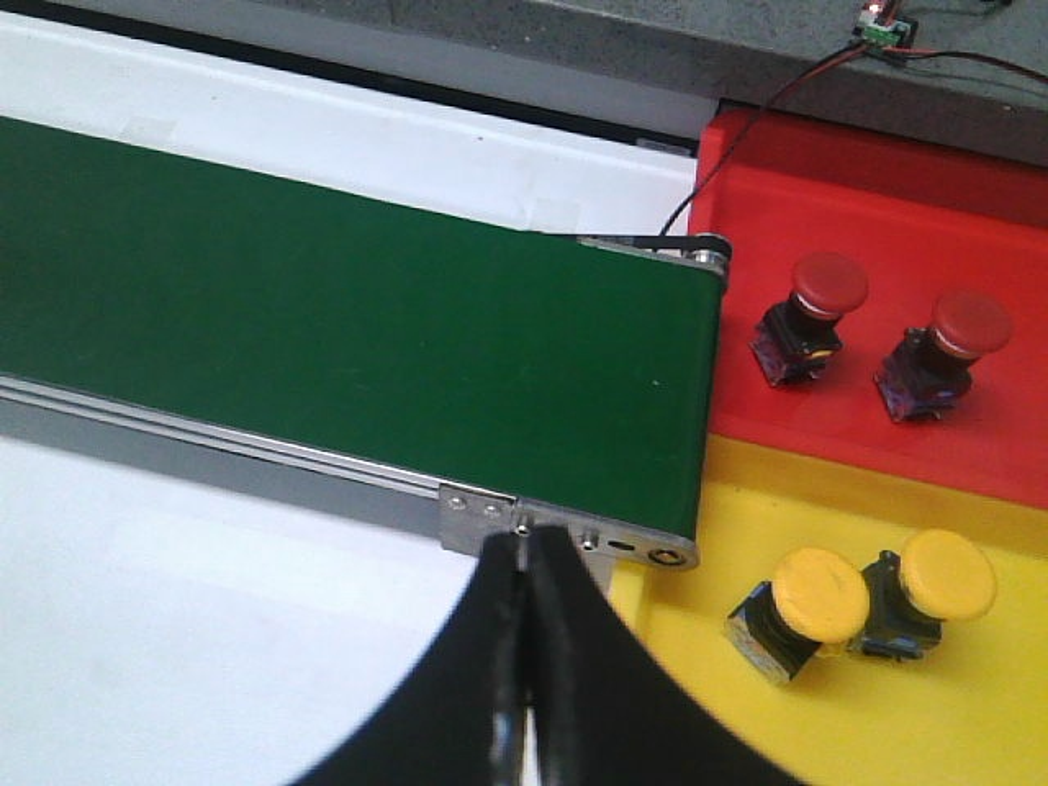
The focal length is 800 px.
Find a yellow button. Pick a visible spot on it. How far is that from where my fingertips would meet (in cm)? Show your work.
Where the fingertips would meet: at (539, 595), depth ~ 11.7 cm
Yellow button: at (821, 593), depth ~ 31.9 cm
Forward = object depth - fingertip depth = 31.9 - 11.7 = 20.2 cm
Right of the fingertips ~ 11.6 cm
Down from the fingertips ~ 5.4 cm
Distance = sqrt(forward**2 + right**2 + down**2) = sqrt(20.2**2 + 11.6**2 + 5.4**2) = 23.9 cm
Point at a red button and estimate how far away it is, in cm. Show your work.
Location: (831, 282)
Opposite edges: (793, 283), (867, 283)
Span in the image = 867 - 793 = 74 px
Actual span ~ 3.7 cm
Depth = focal length * actual span / span in the image = 800 * 3.7 / 74 = 40.0 cm
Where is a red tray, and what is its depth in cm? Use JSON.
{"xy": [937, 220], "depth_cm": 54.3}
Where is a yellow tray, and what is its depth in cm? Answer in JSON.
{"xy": [958, 716], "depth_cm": 37.0}
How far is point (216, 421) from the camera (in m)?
0.351
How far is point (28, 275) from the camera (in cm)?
38.8
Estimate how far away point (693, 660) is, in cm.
37.6
